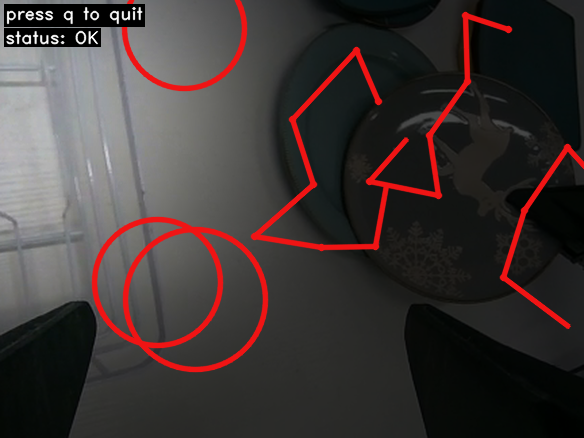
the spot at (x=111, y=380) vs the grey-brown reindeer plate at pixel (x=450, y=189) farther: The grey-brown reindeer plate at pixel (x=450, y=189).
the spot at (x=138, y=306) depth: 0.379 metres.
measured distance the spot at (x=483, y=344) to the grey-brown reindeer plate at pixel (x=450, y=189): 0.403 metres.
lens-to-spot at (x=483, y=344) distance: 0.108 metres.
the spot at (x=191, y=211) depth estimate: 0.409 metres.
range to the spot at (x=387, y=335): 0.501 metres.
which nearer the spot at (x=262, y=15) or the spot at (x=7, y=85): The spot at (x=7, y=85).
